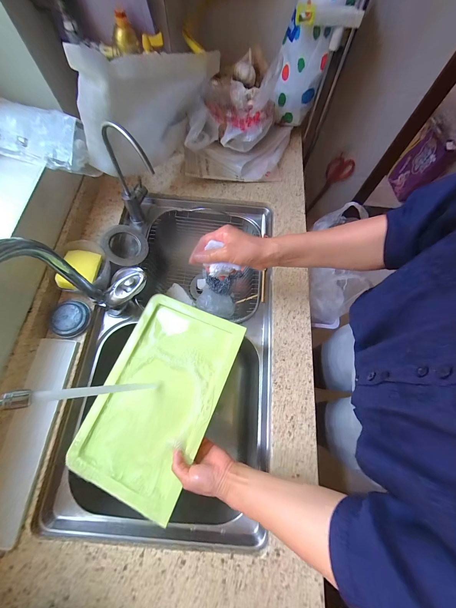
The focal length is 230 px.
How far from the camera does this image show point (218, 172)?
2.204ft

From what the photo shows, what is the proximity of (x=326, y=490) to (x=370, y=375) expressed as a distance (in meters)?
0.166

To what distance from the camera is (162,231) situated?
69.8 centimetres

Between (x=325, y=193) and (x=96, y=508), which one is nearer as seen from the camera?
(x=96, y=508)

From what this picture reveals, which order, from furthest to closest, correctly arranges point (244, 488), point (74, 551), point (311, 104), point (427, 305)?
point (311, 104) → point (74, 551) → point (244, 488) → point (427, 305)

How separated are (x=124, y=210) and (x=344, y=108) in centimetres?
78.5

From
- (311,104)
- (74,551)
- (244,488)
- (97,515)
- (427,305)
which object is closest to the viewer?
(427,305)

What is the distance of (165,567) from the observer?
38.3cm

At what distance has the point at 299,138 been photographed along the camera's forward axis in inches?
31.67

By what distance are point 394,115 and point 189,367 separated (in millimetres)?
1264

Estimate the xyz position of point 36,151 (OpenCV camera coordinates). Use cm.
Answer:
(-39.4, -31.4, 47.9)

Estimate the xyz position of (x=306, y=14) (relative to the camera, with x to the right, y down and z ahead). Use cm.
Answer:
(17.9, -66.2, 53.2)

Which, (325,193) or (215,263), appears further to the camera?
(325,193)

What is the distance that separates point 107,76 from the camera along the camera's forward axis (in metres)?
0.377

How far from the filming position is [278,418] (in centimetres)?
46.5

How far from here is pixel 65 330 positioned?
49.2 centimetres

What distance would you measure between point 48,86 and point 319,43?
639mm

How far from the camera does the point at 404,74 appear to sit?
2.651ft

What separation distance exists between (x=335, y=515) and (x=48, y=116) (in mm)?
821

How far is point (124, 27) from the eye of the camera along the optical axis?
44.4 centimetres

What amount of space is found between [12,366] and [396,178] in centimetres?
253.4

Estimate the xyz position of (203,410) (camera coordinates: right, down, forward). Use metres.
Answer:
(-0.046, 0.196, 0.430)

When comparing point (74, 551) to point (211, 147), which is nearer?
point (74, 551)
